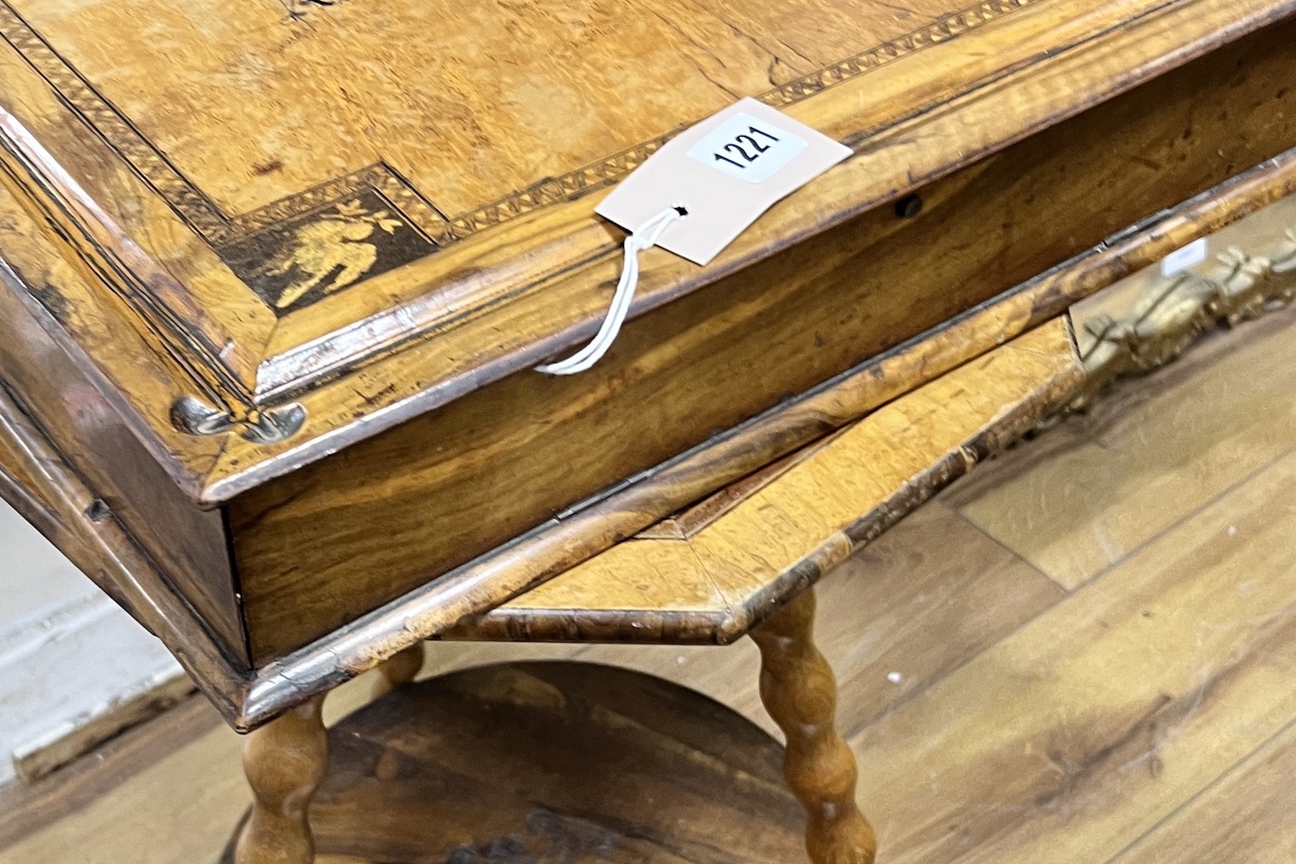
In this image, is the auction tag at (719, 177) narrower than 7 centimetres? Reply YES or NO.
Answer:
YES
